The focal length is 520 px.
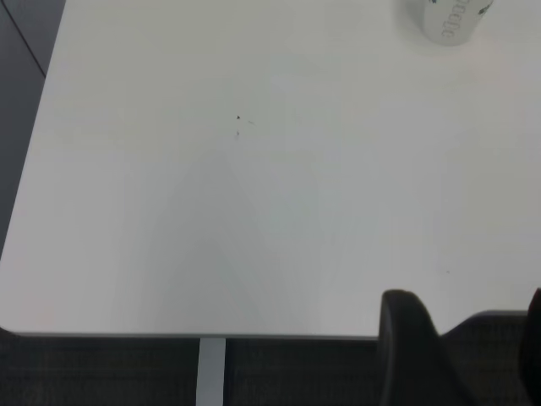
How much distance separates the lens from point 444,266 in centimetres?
48.9

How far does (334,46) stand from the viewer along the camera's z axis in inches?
23.74

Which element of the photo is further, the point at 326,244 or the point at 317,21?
the point at 317,21

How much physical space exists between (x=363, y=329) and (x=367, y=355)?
0.88m

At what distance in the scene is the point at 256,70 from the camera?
23.15 inches

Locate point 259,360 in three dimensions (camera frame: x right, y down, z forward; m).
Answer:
(-0.040, 0.373, 1.278)

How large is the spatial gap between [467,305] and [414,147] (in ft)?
0.56

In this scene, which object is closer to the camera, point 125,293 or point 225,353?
point 125,293

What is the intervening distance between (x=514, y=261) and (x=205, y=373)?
927 mm

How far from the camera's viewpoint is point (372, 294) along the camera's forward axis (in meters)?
0.48

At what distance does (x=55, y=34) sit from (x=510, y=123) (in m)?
0.94

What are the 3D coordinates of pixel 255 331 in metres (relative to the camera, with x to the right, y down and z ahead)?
(-0.018, 0.109, 0.463)

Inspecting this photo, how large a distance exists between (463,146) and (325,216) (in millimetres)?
168

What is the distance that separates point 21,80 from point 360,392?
1024mm

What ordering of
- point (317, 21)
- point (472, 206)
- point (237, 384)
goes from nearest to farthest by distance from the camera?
point (472, 206) < point (317, 21) < point (237, 384)

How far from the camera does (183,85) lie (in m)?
0.58

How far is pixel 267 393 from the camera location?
49.13 inches

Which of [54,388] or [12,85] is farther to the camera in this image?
[54,388]

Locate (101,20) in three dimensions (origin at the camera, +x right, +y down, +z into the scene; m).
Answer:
(-0.206, -0.223, 0.618)

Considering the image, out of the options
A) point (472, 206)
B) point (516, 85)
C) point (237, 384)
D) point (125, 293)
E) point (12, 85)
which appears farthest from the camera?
point (237, 384)

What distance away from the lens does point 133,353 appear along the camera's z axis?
4.231 ft

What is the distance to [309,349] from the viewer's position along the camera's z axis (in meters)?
1.29

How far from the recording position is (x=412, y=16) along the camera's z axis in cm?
62.4
